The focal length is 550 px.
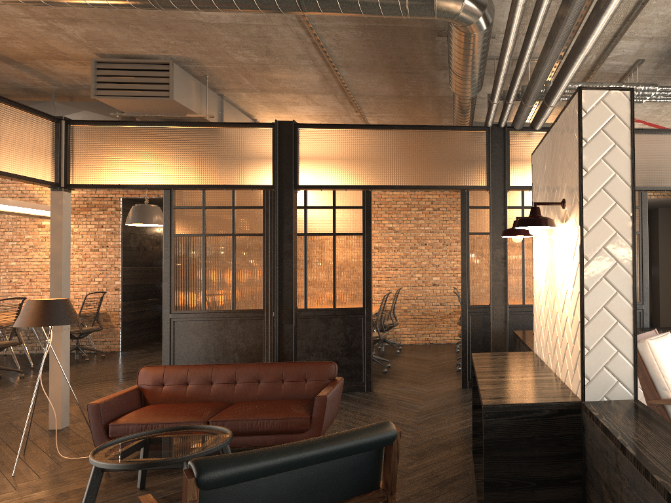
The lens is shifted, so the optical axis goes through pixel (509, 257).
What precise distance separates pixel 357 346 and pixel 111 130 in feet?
10.2

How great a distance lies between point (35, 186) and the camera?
30.4 feet

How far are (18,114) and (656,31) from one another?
5.06 m

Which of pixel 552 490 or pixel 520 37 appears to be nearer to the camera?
pixel 552 490

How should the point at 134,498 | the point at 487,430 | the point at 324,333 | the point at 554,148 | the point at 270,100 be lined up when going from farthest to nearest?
the point at 324,333 > the point at 270,100 > the point at 134,498 > the point at 554,148 > the point at 487,430

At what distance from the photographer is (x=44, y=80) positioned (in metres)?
4.89

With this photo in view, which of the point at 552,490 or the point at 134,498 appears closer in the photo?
the point at 552,490

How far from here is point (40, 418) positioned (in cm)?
514

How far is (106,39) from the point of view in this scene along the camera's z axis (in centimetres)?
405

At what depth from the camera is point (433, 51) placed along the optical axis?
4.34 m

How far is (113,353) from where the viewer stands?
9092mm

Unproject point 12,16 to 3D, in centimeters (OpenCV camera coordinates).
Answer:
(-333, -162, 366)

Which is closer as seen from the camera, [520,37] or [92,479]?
[92,479]

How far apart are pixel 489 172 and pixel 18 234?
29.6 feet

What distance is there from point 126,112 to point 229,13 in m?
1.82

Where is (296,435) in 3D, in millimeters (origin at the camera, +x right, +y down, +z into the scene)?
(-1500, 1270, 3869)

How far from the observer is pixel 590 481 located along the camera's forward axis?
2073 millimetres

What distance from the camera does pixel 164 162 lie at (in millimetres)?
4942

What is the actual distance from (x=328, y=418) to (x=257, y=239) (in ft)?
9.22

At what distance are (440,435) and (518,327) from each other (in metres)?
2.05

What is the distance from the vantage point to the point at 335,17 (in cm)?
373

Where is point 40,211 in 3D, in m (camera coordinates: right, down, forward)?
(-7.59, -0.73, 8.83)

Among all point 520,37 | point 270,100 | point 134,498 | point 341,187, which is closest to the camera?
point 134,498
